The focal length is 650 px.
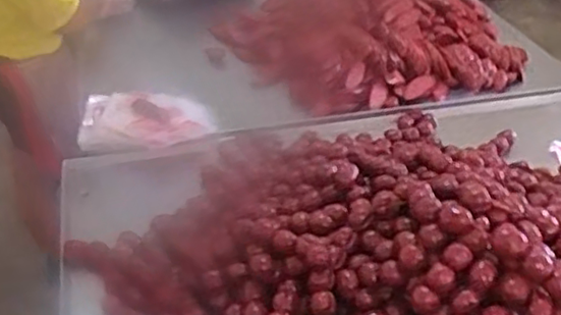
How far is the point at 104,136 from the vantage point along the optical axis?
1215 mm

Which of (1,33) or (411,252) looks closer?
(411,252)

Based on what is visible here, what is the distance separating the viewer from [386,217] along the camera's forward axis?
2.973ft

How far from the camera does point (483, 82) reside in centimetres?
142.8

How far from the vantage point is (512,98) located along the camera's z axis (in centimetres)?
141.2

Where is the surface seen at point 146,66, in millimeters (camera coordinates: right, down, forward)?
(-328, -221, 1592)

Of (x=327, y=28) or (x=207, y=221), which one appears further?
(x=327, y=28)

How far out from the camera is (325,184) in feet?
3.312

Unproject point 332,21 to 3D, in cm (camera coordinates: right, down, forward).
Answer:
(12.0, -31.2, 151.5)

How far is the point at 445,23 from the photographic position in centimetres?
154.9

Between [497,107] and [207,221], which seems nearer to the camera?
[207,221]

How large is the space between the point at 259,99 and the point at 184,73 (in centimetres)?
22.7

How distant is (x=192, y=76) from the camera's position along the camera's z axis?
154.0 centimetres

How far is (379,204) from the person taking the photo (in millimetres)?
902

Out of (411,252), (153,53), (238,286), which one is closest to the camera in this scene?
(411,252)

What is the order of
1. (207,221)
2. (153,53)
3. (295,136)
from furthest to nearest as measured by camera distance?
(153,53) → (295,136) → (207,221)

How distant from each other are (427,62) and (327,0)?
30.4 centimetres

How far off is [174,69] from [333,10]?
402mm

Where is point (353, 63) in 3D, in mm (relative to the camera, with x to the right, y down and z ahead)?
(156, -199, 1400)

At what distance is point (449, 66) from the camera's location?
4.706 ft

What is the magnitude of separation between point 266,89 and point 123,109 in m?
0.335

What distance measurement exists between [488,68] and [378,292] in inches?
30.53

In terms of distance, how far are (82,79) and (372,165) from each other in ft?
2.704
